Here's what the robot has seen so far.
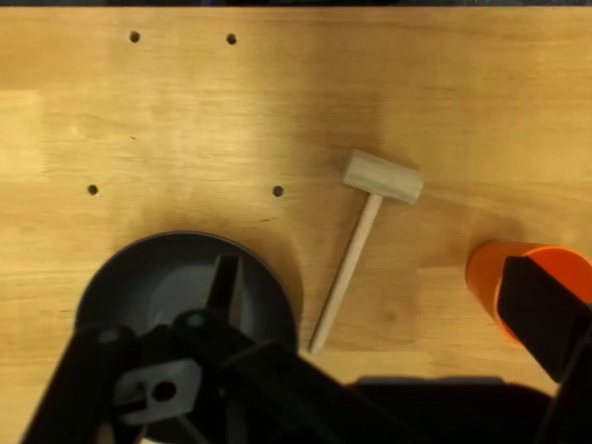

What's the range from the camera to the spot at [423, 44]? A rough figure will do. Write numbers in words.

sixteen inches

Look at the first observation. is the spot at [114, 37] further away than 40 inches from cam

no

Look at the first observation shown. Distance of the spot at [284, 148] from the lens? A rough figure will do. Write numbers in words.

sixteen inches

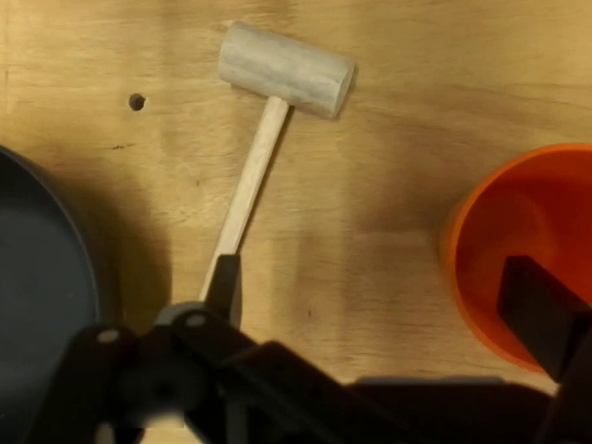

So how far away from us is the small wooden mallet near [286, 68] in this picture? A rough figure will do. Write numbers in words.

nine inches

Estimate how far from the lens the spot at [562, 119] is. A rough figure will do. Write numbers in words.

ten inches

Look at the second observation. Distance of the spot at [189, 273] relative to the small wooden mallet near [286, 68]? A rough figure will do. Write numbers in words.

five inches

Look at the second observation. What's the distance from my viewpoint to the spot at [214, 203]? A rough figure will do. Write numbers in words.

eleven inches

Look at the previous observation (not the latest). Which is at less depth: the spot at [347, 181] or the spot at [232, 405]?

the spot at [232, 405]

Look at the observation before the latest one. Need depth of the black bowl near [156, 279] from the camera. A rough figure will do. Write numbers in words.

sixteen inches

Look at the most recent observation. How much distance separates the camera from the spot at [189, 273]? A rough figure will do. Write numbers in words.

eleven inches

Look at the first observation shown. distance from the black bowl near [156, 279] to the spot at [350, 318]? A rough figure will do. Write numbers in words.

seven inches

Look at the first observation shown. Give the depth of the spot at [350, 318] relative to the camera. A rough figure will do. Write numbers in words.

seventeen inches

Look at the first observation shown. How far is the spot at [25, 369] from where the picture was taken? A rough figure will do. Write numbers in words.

seventeen inches

